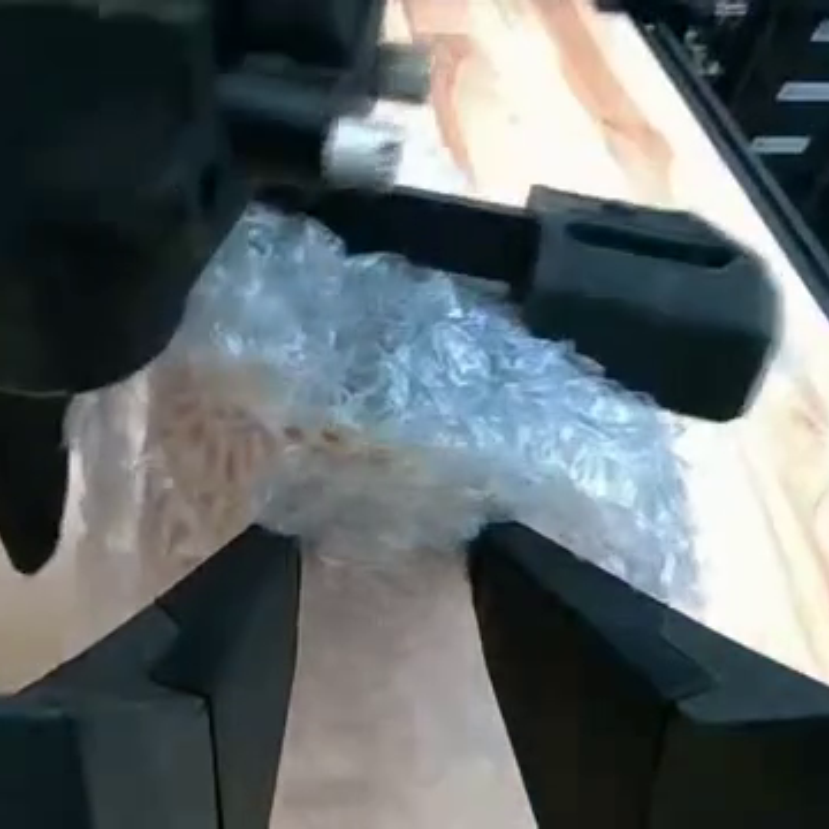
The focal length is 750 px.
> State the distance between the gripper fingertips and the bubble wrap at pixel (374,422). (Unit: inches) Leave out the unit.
1.0
